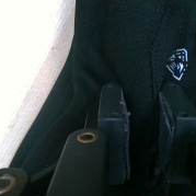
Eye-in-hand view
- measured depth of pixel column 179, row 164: 0.080 metres
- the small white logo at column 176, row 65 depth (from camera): 0.099 metres
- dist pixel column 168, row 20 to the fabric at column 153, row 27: 0.007 metres
